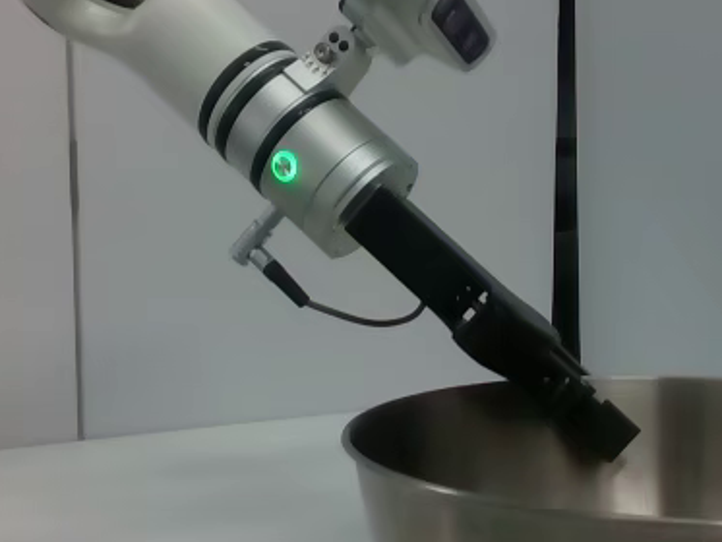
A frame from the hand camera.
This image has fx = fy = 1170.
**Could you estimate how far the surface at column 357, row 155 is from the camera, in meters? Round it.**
It's about 0.51 meters away.

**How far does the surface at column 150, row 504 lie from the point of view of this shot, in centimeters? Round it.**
It's about 66 centimeters away.

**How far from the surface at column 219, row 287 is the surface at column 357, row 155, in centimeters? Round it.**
Somewhere around 38 centimeters.

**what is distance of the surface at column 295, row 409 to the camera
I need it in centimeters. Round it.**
Around 90 centimeters.

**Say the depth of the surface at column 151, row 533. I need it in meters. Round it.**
About 0.60 meters from the camera.

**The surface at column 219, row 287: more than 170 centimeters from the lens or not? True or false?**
False.

